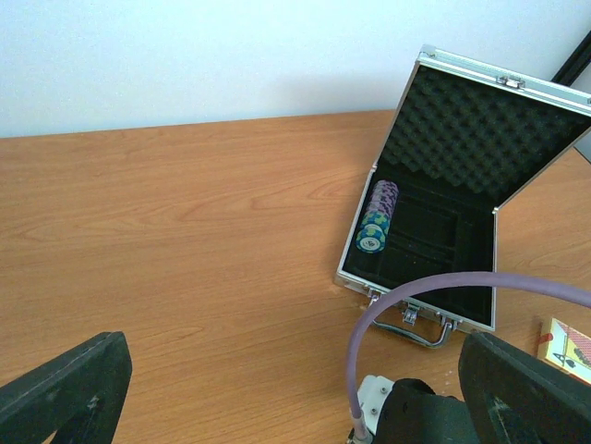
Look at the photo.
How far away does the point at (66,364) sit from the point where this was shot? Report lengths in mm. A rough figure will do. Tell me briefly.
Answer: 72mm.
Could you estimate how far the point at (106,240) is from the camera? Report lengths in mm. A rough figure will do. Tell me briefly.
Answer: Close to 483mm.
Which has the lower depth value, the point at (18,304) or the point at (500,378)? Tell me briefly.
Answer: The closer one is the point at (500,378).
what is distance between the point at (115,308) and the point at (500,378)
Report lengths in mm. A rough figure will do. Tell me briefly.
Answer: 441mm
Of the two, the point at (199,406) and the point at (534,402), which is closest to the camera? Tell me briefly.
Answer: The point at (534,402), by the look of it.
